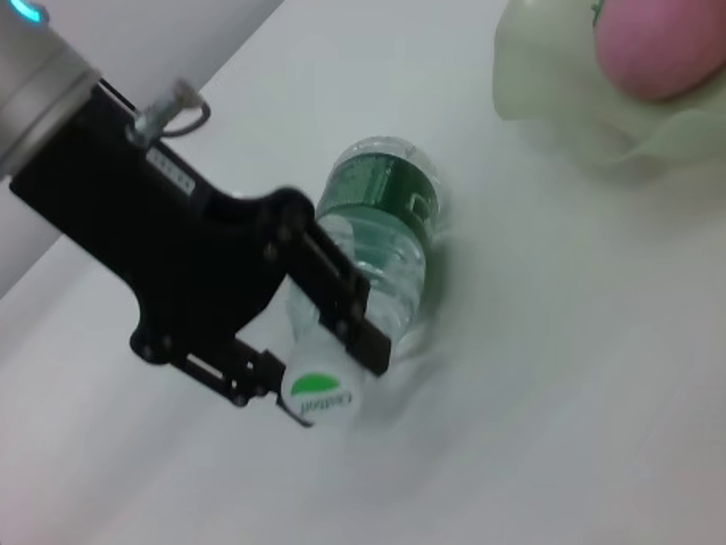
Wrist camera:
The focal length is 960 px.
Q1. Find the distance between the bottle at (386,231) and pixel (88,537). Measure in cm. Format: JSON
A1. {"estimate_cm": 25.1}

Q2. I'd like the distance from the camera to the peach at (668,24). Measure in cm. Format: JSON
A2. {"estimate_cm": 40.9}

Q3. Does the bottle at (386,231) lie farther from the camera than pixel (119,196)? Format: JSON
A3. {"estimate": true}

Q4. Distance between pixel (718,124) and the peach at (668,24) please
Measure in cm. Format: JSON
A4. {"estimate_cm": 8.2}

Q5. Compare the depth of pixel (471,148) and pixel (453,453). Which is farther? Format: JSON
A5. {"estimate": "pixel (471,148)"}

